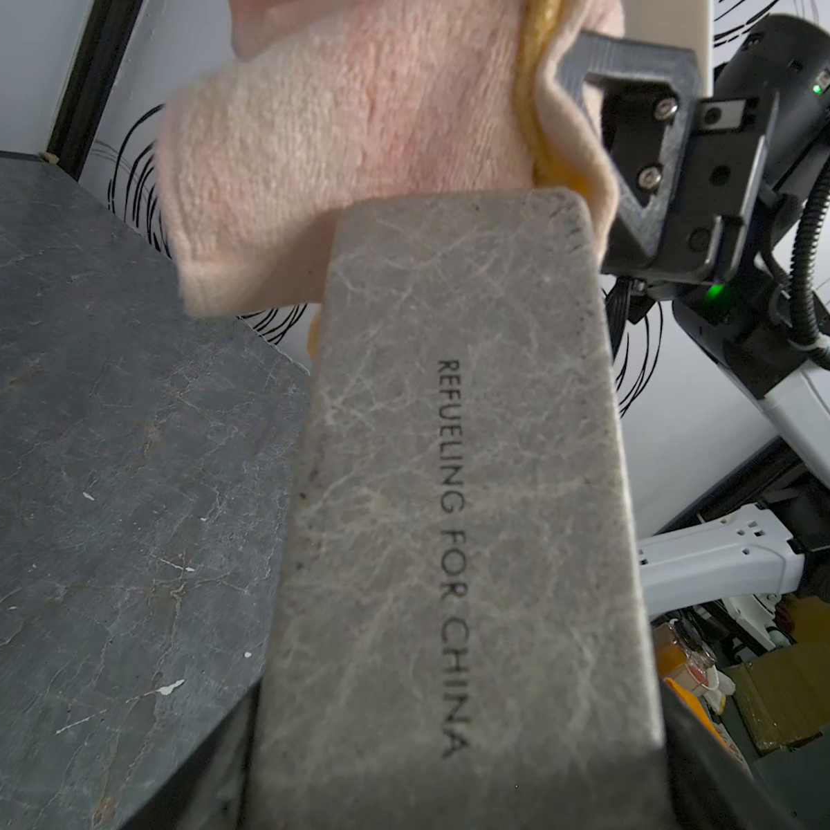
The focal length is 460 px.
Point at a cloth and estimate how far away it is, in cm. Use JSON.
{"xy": [370, 99], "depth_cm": 11.4}
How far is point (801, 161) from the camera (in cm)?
22.6
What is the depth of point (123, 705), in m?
0.282
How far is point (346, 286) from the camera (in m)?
0.117
